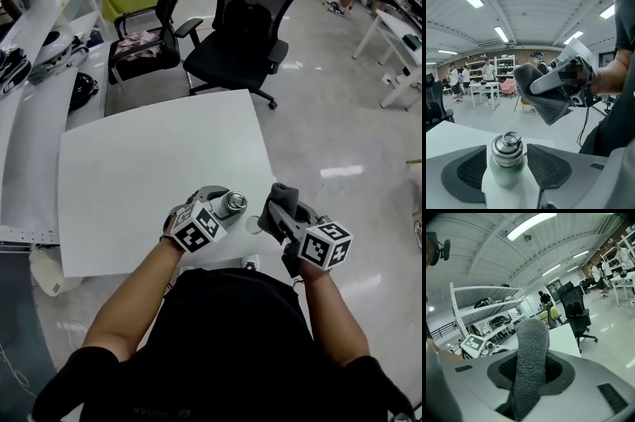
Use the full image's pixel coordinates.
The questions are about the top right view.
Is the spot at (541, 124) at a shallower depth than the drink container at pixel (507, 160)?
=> no
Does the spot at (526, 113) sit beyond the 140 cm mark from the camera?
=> yes
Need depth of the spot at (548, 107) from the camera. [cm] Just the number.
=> 14
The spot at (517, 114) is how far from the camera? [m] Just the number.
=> 2.07
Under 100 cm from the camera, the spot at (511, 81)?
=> no
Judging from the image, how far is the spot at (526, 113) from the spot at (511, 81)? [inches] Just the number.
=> 79
